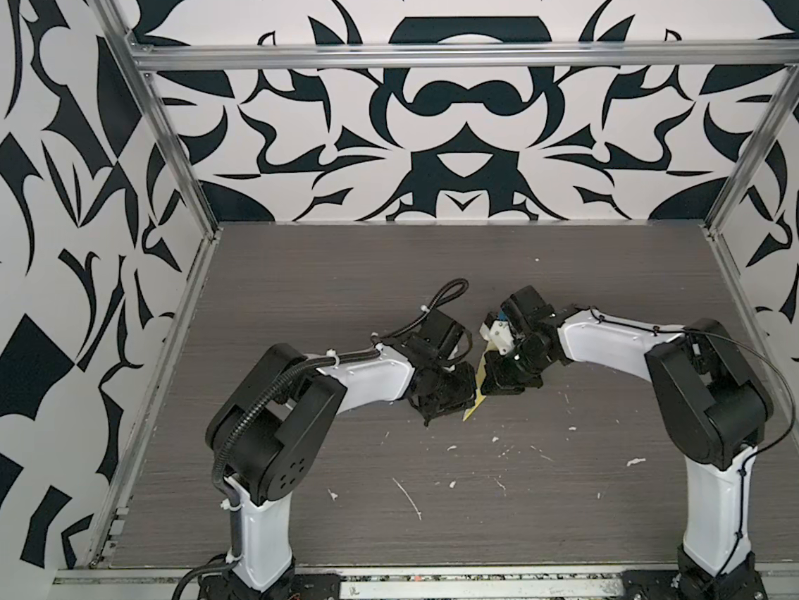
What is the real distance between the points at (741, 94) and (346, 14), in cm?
76.4
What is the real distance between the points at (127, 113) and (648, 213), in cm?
114.2
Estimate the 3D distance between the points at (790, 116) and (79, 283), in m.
1.308
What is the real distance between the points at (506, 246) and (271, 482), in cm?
86.9
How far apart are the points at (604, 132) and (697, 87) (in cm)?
18.8
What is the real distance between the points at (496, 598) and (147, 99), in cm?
104.9
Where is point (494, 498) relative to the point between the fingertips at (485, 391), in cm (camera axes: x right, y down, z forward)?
0.5, 14.6, -11.6
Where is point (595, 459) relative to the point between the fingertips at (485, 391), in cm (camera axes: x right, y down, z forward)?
17.8, 9.6, -7.9
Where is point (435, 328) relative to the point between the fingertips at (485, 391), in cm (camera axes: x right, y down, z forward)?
-8.9, -13.2, -17.9
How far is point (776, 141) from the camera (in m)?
1.082
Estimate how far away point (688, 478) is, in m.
0.612
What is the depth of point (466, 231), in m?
1.257
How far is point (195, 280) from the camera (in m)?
1.206
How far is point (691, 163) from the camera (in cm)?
117.2
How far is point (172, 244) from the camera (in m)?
1.121
